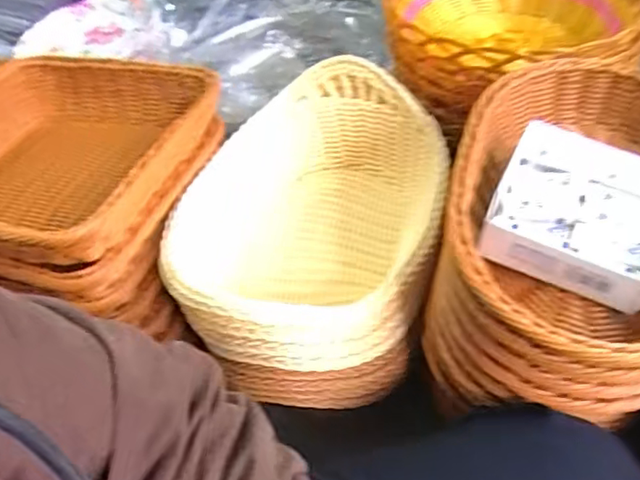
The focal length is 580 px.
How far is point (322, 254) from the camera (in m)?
0.482
